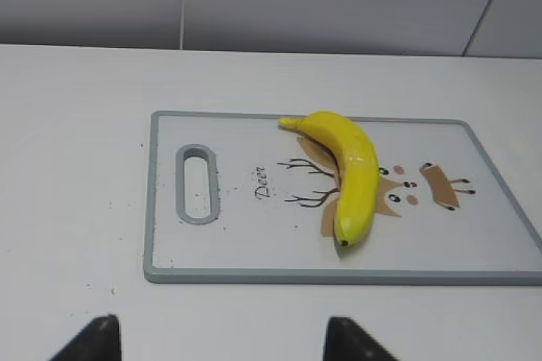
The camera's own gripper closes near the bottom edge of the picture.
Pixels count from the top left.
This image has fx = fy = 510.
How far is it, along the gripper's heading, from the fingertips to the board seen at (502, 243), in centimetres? Estimated 33.2cm.
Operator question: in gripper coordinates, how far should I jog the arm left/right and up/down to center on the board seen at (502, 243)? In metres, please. Move the gripper 0.259m right and 0.112m down.
